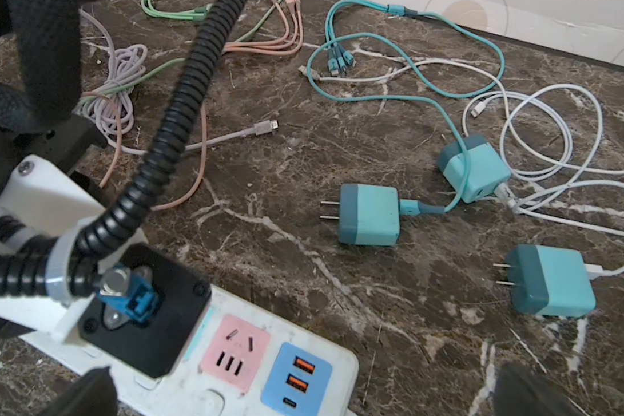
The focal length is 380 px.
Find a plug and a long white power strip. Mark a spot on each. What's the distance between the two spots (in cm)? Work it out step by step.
Plug: pixel (551, 276), depth ≈ 26.4 cm
Long white power strip: pixel (254, 395), depth ≈ 22.6 cm
Difference across the image ≈ 20.7 cm
Depth difference = 26.4 − 22.6 = 3.8 cm
Distance = √(difference across the image² + depth difference²) = √(20.7² + 3.8²) = 21.0 cm
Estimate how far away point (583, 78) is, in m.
0.409
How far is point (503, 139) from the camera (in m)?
0.366
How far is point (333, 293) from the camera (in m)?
0.288
